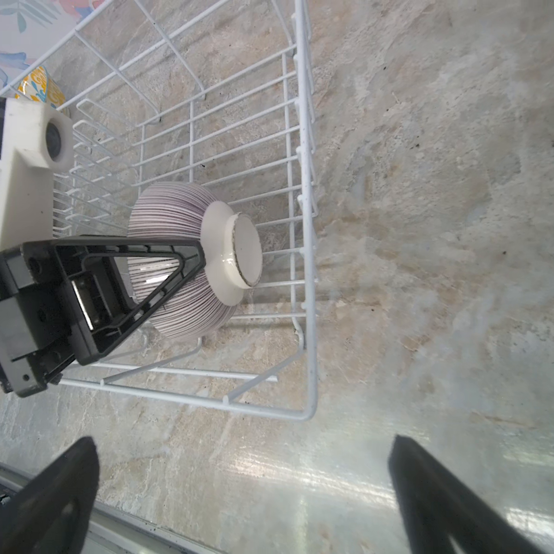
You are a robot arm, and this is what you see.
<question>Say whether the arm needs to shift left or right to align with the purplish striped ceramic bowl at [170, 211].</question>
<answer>left</answer>
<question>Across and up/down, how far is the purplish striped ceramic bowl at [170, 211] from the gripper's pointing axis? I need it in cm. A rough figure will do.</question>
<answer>left 5, up 3</answer>
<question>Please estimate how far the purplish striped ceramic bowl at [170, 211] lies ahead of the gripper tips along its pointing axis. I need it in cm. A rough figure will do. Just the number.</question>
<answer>14</answer>
